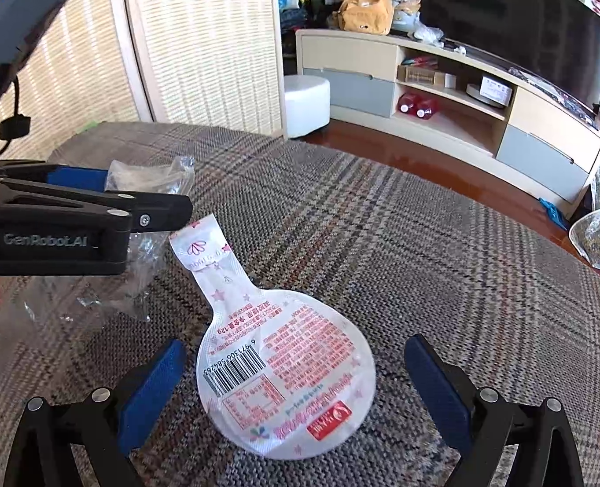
(1) Tell me how far it is between the white wrapper at (284, 370) and the surface at (259, 448).
Solution: 32 mm
(2) Estimate how far the surface at (401, 84) lies from the surface at (437, 288) in the physical scene.
Solution: 1175 mm
(3) Given the white wrapper at (284, 370) and the surface at (259, 448), return the one closer to the camera.
Solution: The surface at (259, 448)
(4) Give me the range from the camera to the surface at (304, 129).
Solution: 1033 mm
(5) From the camera, how far is the surface at (401, 84)?
Solution: 984 mm
(6) From where this photo was taken, how far away is the surface at (178, 44)?
Solution: 472 mm
(7) how far the surface at (178, 44) from the surface at (179, 143)
Solution: 442 mm
